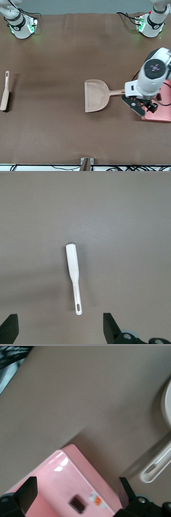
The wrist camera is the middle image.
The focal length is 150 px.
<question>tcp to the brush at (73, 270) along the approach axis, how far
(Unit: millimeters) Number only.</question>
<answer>404</answer>
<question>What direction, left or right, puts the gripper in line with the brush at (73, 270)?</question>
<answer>right</answer>
